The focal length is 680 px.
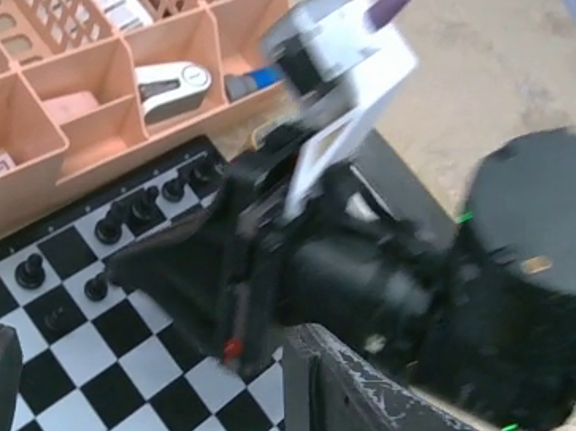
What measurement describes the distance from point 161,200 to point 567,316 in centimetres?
34.8

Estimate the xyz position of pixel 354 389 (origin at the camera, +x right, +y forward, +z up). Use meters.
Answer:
(0.010, 0.105, -0.026)

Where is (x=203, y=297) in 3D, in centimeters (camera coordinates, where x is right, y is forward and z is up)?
(-3.8, 30.4, -3.7)

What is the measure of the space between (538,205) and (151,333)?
30.4 cm

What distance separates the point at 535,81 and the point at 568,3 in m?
0.21

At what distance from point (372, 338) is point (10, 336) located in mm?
159

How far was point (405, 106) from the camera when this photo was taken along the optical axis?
2.277ft

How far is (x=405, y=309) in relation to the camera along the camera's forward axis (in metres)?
0.26

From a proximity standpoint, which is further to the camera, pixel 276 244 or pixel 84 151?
pixel 84 151

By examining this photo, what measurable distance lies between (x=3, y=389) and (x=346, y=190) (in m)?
0.18

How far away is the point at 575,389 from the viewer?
24.4cm

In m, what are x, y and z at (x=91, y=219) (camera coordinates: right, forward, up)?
(-0.138, 0.463, -0.003)

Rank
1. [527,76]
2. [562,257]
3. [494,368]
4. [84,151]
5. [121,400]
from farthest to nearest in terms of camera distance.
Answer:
[527,76] → [84,151] → [121,400] → [494,368] → [562,257]

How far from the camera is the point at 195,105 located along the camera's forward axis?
52.9cm

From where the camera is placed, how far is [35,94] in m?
0.41

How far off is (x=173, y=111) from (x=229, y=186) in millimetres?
262

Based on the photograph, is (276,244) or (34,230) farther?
(34,230)

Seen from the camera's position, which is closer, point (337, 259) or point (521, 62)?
point (337, 259)

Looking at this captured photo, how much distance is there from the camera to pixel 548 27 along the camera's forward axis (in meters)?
0.88

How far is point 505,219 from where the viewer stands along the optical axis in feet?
0.65

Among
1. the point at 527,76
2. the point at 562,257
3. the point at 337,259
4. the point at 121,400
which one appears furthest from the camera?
the point at 527,76

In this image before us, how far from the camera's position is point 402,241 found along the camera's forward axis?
0.889 ft

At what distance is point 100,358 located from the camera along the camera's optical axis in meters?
0.42
